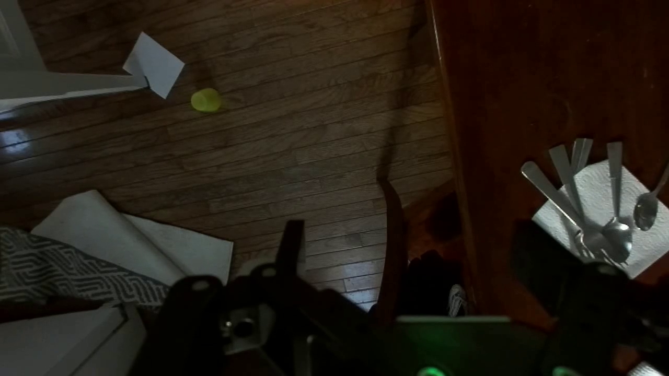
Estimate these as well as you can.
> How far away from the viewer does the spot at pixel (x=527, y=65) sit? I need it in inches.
18.1 in
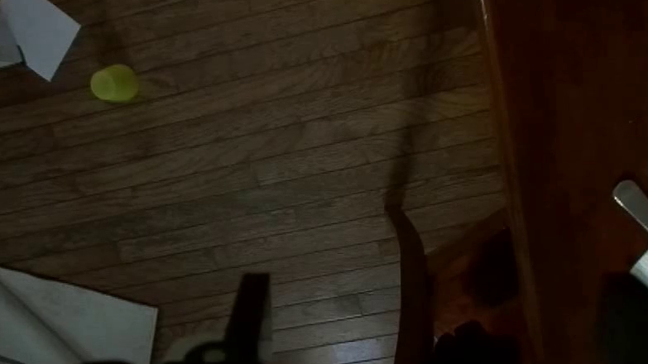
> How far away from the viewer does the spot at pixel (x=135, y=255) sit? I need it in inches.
53.3 in
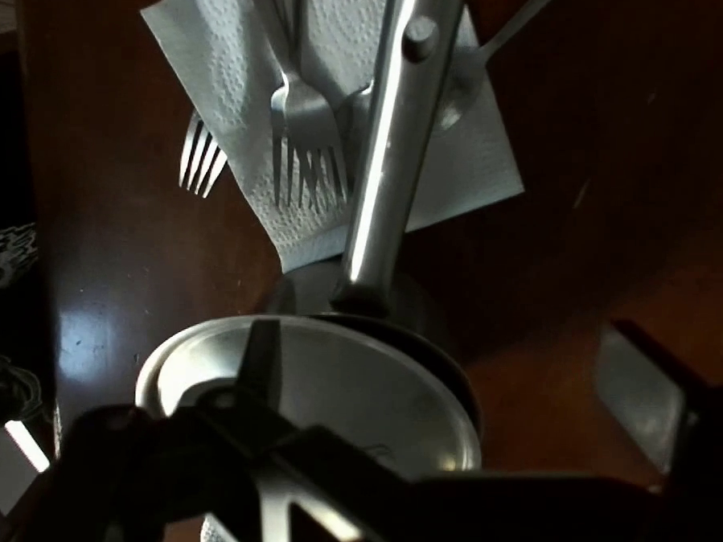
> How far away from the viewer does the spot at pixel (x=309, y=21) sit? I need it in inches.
11.4 in
